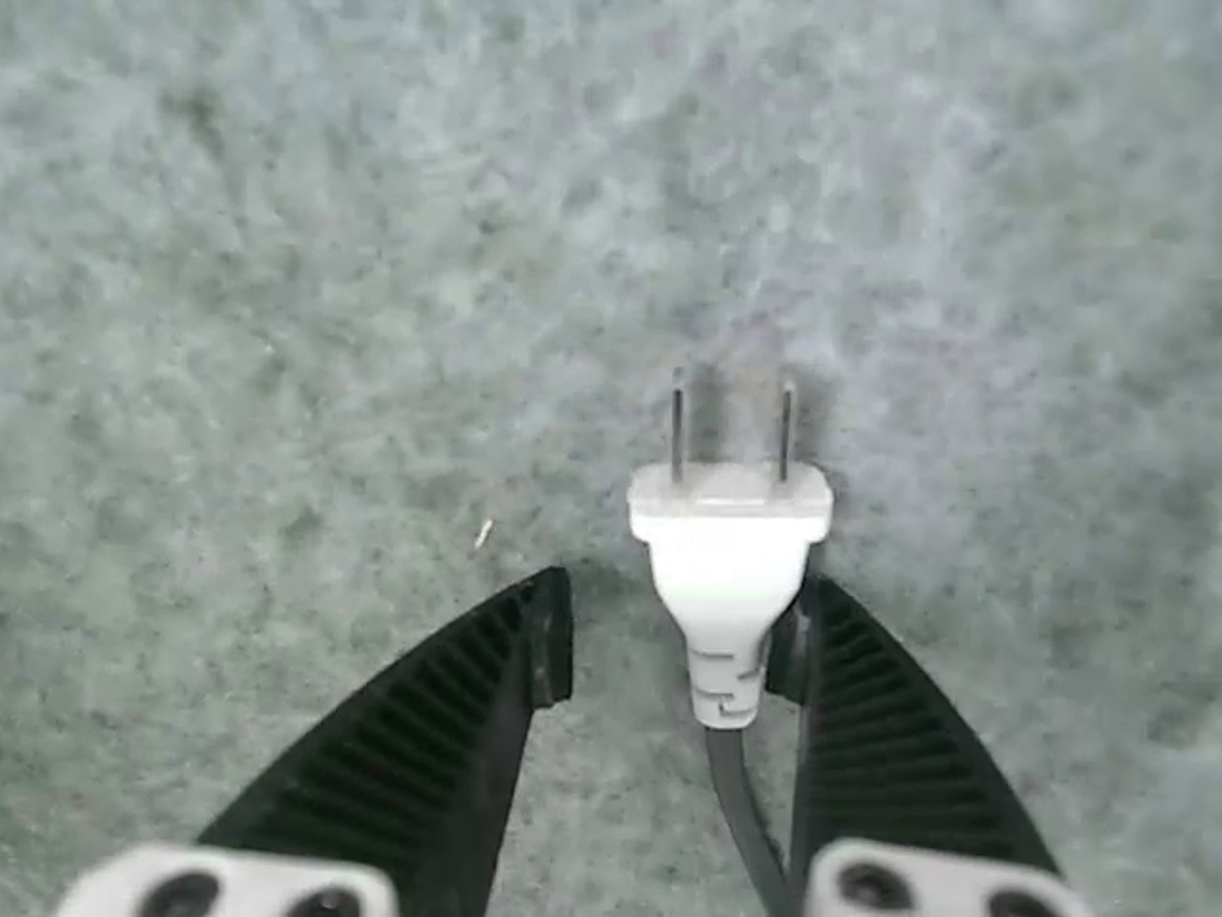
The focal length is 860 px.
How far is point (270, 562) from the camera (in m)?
0.124
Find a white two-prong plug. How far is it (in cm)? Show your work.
Location: (728, 530)
Edges: (653, 574), (832, 512)
Apparent size = √((832 − 653)² + (574 − 512)²) = 189 px
Actual size ≈ 2.3 cm
Distance from the camera = focal length × actual size ÷ apparent size = 860 × 2.3 ÷ 189 = 10.5 cm
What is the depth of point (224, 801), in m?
0.144
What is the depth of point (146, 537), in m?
0.124
